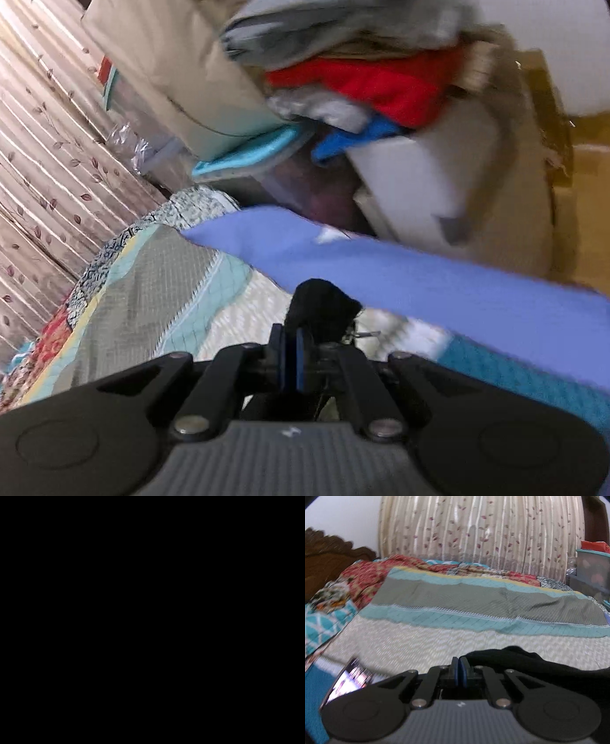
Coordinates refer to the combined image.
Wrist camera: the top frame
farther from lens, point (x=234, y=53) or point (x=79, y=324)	point (x=79, y=324)
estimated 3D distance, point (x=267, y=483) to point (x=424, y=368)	5.5 cm
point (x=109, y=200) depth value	113.7 cm
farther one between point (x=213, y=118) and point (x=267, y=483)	point (x=213, y=118)
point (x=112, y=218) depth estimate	115.6 cm
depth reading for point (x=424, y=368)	8.0 cm
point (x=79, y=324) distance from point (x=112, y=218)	68.5 cm
